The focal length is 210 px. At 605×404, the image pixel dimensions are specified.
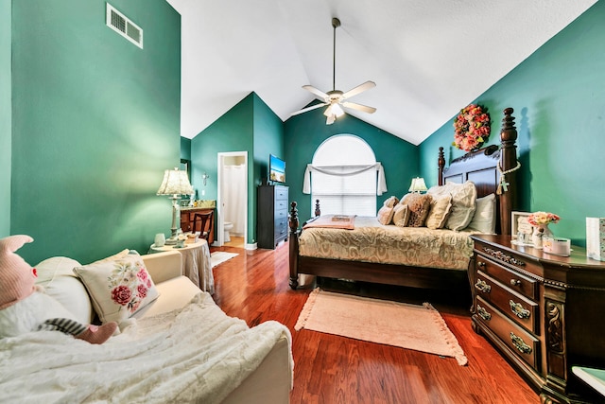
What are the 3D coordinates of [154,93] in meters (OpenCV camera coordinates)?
(-1.59, -1.17, 2.27)

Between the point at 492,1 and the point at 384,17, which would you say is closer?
the point at 492,1

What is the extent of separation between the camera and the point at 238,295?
2.38 meters

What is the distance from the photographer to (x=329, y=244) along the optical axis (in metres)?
2.41

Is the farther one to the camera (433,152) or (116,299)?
(433,152)

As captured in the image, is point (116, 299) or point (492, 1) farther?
point (492, 1)

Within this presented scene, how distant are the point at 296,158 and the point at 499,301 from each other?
5.02 metres

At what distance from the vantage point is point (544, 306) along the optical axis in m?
1.17

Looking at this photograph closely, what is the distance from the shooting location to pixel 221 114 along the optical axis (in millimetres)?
4512

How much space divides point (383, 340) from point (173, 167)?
2773mm

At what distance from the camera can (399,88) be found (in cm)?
319

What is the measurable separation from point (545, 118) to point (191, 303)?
2960 mm

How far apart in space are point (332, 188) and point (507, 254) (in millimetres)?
4426

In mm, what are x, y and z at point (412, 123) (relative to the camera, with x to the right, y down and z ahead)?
(2190, -1560, 4207)

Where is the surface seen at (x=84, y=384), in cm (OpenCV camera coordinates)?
(-64, 54, 62)

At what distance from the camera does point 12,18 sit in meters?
1.31

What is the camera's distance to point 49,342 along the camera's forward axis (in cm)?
81

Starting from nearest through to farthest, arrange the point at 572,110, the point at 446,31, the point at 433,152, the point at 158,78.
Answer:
1. the point at 572,110
2. the point at 446,31
3. the point at 158,78
4. the point at 433,152

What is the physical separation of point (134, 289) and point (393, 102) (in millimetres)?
4234

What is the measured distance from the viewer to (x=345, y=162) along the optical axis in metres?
5.67

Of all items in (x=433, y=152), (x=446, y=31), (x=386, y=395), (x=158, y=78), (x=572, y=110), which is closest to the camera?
(x=386, y=395)

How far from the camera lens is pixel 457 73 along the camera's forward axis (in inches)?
93.6

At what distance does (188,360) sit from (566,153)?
262 centimetres
